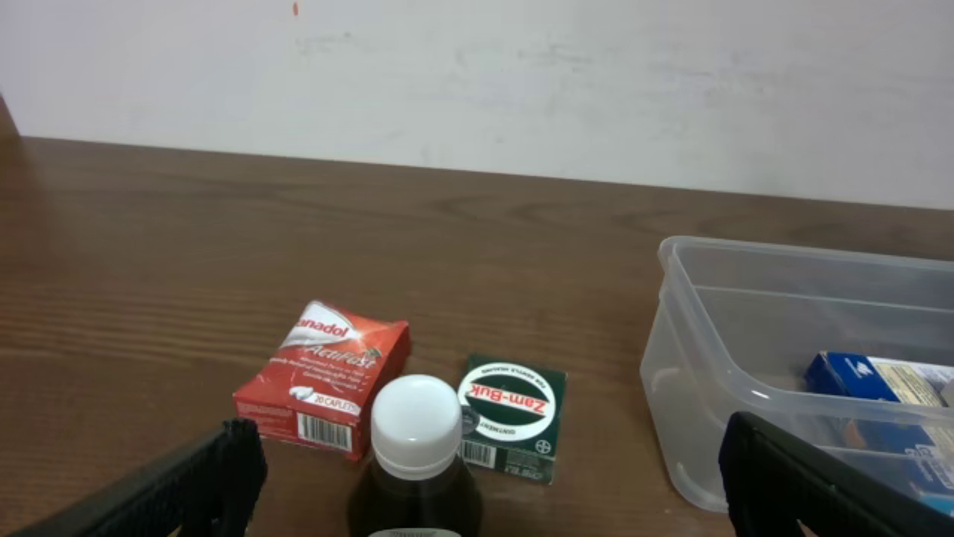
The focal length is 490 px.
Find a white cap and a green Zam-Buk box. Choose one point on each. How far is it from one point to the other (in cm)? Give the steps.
White cap: pixel (415, 412), depth ≈ 15.9 cm
Green Zam-Buk box: pixel (509, 393), depth ≈ 27.9 cm
Difference in the image plane ≈ 4.5 cm
Depth difference = 27.9 − 15.9 = 12.0 cm
Straight-line distance = √(difference in the image plane² + depth difference²) = √(4.5² + 12.0²) = 12.8 cm
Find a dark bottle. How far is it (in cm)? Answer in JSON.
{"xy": [415, 497], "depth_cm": 16.4}
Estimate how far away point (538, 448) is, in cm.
25.3
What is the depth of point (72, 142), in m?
0.593
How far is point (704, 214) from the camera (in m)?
0.565
